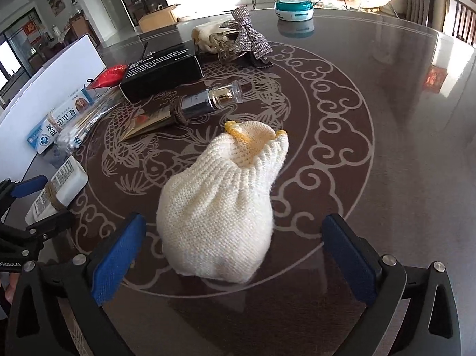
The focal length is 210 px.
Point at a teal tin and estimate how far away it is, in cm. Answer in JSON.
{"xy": [293, 9], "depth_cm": 28.5}
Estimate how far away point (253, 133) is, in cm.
13.1
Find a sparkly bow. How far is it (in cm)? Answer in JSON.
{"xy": [249, 33], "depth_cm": 20.0}
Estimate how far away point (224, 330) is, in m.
0.09
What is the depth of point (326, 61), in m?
0.21
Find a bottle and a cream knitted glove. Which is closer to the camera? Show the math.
Bottle: at (61, 182), depth ≈ 16.5 cm
Cream knitted glove: at (222, 210), depth ≈ 8.9 cm
Comparison: 8.9 < 16.5
Answer: cream knitted glove
